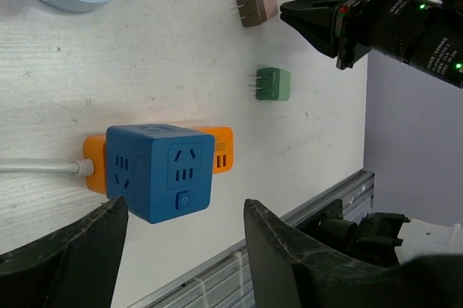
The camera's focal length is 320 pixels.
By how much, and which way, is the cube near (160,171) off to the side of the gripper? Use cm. For the cube near (160,171): 1.9 centimetres left.
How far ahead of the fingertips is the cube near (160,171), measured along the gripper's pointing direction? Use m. The cube near (160,171): 0.051 metres.
